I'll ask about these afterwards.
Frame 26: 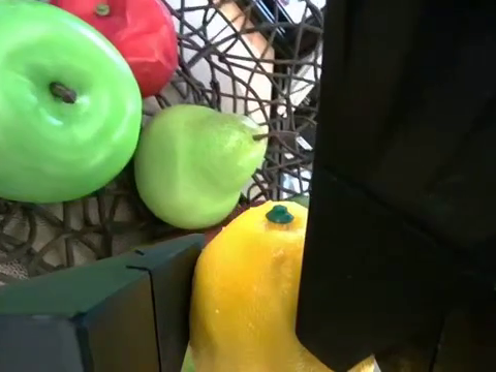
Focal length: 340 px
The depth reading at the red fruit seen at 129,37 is 161 mm.
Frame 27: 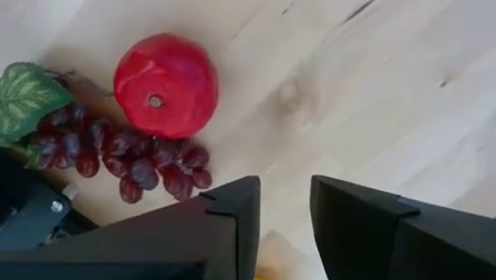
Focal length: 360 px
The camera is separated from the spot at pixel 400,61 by 269 mm.
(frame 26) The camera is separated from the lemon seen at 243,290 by 77 mm.
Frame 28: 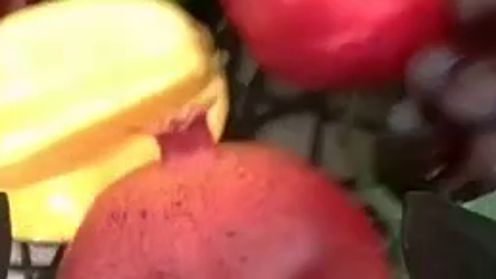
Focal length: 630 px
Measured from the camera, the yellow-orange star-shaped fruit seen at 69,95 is 159 mm away.
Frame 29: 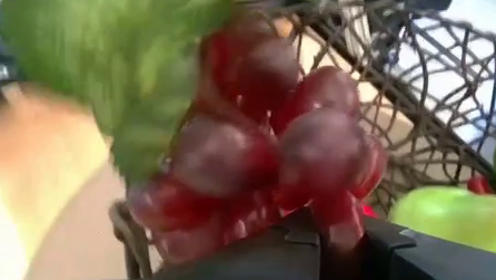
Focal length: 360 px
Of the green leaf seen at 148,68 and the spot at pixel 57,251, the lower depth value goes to the green leaf seen at 148,68.
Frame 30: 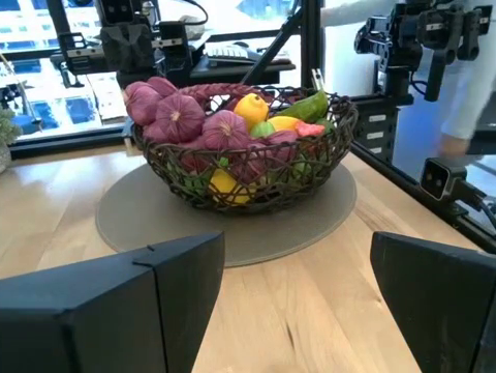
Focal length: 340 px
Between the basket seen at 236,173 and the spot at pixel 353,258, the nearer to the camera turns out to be the spot at pixel 353,258.
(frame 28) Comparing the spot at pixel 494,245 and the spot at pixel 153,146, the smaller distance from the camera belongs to the spot at pixel 494,245.
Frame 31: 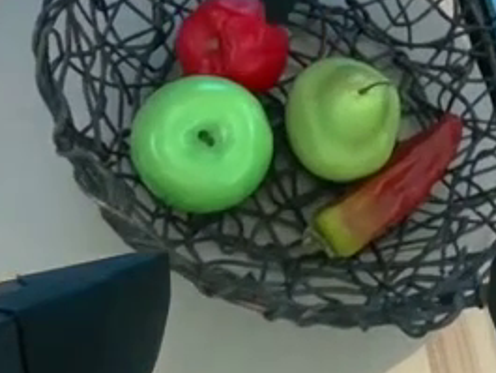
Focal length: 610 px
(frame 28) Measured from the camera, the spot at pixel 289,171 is 128 mm away.
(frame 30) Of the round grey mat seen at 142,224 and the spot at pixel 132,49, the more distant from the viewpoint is the spot at pixel 132,49.
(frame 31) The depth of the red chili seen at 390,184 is 372 mm.
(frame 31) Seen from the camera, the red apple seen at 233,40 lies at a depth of 363 mm.
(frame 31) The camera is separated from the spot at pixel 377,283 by 363 mm.
